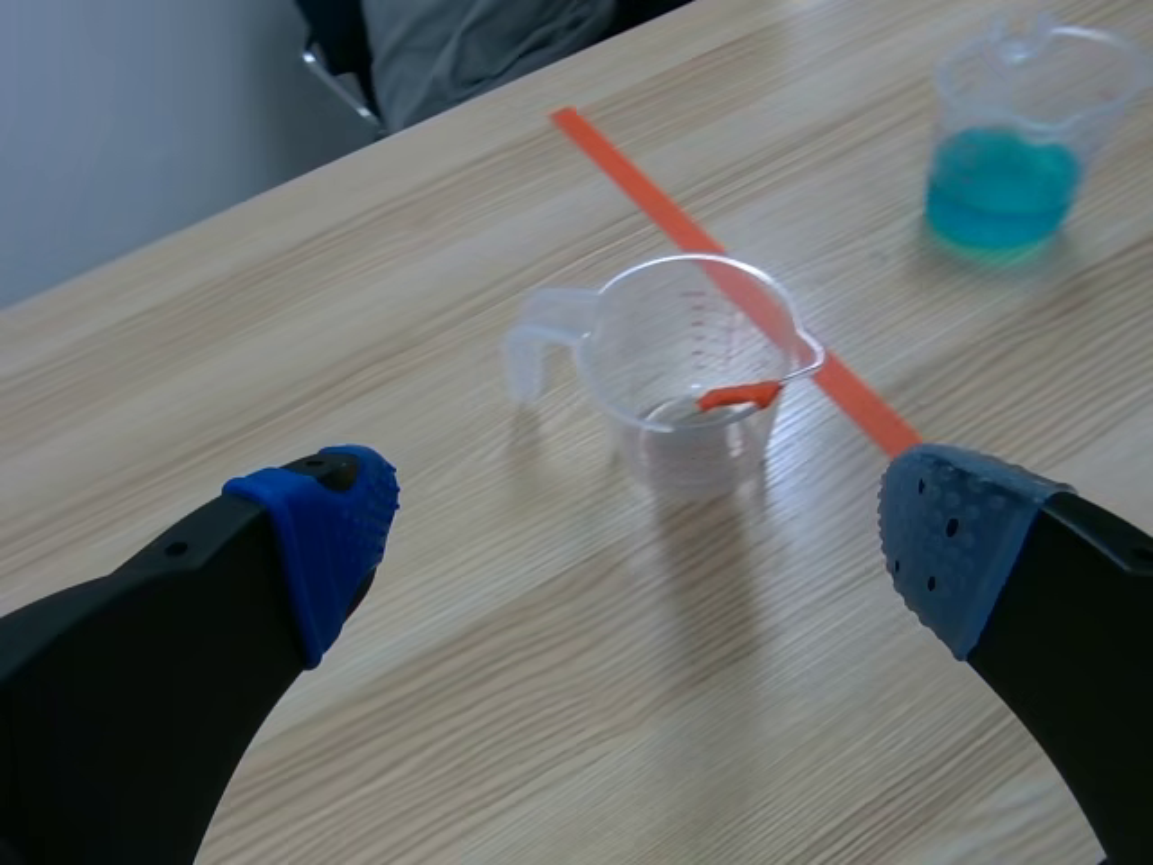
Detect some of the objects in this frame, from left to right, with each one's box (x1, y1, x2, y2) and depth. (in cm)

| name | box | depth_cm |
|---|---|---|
| clear plastic measuring cup | [504, 254, 823, 499] | 34.5 |
| red tape strip | [551, 108, 921, 458] | 36.2 |
| blue liquid | [926, 128, 1083, 249] | 37.1 |
| clear plastic measuring cup | [926, 14, 1151, 249] | 40.3 |

